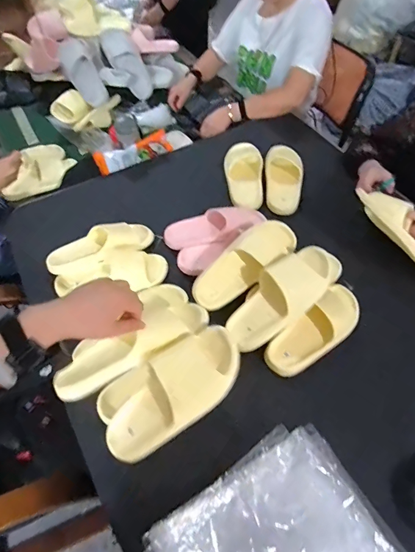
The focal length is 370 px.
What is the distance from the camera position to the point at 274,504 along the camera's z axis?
0.577m

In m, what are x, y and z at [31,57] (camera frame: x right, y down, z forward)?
(-0.680, -0.845, 1.423)

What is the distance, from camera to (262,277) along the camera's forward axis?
77.5 cm

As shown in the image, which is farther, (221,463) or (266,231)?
(266,231)

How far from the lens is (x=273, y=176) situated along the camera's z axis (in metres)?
1.043

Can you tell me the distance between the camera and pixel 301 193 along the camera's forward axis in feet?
3.311

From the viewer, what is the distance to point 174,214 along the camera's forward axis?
3.537 feet

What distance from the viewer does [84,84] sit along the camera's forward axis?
135.9 centimetres

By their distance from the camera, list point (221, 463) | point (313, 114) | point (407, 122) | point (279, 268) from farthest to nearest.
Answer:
1. point (313, 114)
2. point (407, 122)
3. point (279, 268)
4. point (221, 463)

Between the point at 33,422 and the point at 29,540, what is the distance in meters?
0.434

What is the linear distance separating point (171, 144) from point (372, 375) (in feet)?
2.903

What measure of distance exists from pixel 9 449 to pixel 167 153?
990mm

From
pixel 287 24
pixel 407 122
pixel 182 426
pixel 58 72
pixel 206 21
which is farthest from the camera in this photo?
pixel 206 21

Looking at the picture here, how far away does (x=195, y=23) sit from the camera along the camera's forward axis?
1.847m

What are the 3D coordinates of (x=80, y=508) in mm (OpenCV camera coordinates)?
(-429, 788, 1248)

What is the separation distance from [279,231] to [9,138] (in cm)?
109.5

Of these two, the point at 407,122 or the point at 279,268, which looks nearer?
the point at 279,268

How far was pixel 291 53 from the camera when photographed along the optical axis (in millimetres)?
1284

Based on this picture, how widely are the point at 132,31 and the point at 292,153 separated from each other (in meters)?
0.879

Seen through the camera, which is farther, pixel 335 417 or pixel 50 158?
pixel 50 158

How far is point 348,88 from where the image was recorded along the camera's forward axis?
90.91 inches

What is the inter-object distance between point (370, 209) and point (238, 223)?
0.984ft

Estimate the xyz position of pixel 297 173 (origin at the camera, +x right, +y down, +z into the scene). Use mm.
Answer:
(254, -290, 1042)
